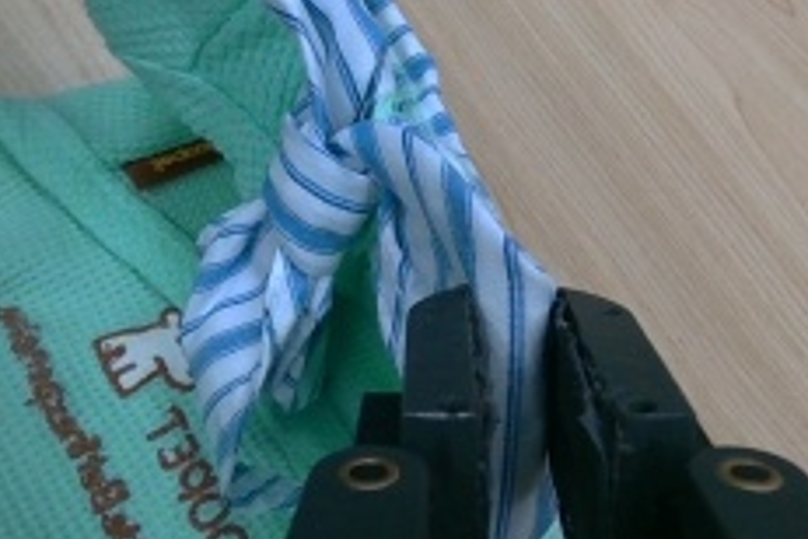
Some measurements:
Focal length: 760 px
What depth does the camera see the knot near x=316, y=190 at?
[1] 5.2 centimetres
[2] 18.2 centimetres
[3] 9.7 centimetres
3
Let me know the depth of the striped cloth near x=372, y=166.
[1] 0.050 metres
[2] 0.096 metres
2
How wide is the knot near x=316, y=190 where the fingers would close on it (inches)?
0.5 inches
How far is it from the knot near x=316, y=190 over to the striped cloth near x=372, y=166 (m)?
0.008 metres
